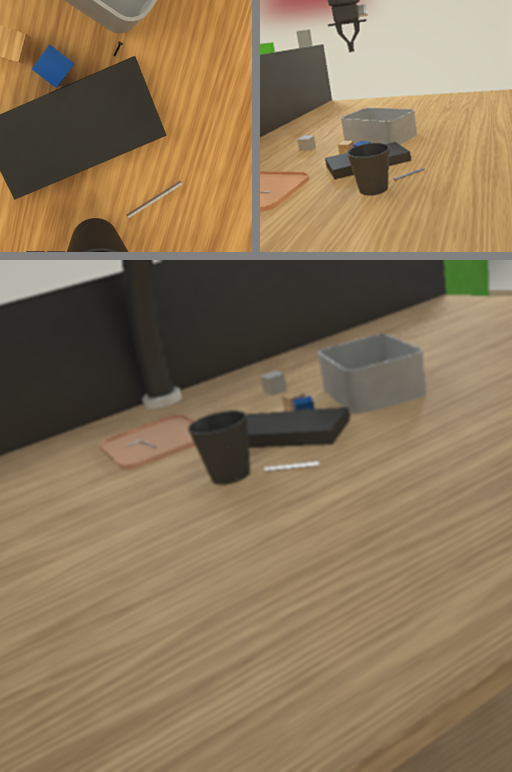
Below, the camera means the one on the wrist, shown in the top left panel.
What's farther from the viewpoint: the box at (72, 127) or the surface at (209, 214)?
The surface at (209, 214)
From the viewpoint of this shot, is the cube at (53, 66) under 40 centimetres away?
Yep
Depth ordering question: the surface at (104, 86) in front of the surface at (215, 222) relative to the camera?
Yep
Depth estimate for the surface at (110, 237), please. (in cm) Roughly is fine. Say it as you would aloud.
Thirty-three centimetres
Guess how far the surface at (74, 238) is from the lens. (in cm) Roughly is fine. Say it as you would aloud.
Thirty-five centimetres
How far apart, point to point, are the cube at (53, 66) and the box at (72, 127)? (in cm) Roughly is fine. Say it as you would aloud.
Eight centimetres
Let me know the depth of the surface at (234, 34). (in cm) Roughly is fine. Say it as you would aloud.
Thirty-eight centimetres
